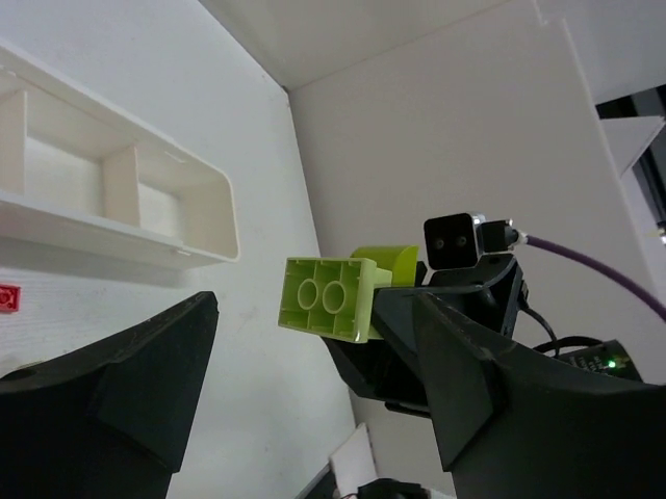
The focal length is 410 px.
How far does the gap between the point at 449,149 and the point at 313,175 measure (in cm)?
28.1

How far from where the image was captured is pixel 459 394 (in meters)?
0.099

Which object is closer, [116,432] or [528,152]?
[116,432]

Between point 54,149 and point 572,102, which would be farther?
point 572,102

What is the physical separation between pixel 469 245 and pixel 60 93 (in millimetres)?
296

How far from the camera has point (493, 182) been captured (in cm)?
74.8

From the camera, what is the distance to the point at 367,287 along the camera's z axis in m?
0.166

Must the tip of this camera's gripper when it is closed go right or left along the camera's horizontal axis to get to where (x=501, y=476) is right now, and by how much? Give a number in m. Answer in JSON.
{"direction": "right", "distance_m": 0.038}

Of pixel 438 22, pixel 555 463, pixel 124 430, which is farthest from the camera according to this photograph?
pixel 438 22

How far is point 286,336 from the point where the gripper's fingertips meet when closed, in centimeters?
44.7

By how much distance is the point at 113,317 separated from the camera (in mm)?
319

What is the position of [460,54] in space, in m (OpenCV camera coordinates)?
(0.246, -0.394, 0.792)

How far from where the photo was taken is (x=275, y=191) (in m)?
0.673

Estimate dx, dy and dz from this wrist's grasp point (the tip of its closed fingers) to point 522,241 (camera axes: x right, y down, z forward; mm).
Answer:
(148, -26, 157)

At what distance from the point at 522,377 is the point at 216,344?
0.401 meters

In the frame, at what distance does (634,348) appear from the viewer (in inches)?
25.86

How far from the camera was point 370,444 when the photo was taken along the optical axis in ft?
2.563

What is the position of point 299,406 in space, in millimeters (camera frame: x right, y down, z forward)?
(-50, 211, 564)

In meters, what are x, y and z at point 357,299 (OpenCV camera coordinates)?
(0.009, 0.018, 0.163)

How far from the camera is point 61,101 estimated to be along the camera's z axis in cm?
26.8

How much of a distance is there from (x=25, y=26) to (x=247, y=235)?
30.6cm

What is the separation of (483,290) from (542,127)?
0.639 metres

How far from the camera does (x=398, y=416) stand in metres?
0.773

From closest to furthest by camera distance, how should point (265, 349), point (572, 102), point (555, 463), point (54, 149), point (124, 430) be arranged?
point (555, 463) → point (124, 430) → point (54, 149) → point (265, 349) → point (572, 102)

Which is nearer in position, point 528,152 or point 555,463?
point 555,463

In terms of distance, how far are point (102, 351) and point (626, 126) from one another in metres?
1.435

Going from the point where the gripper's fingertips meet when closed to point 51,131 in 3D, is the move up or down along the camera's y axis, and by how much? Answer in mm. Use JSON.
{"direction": "up", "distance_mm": 106}
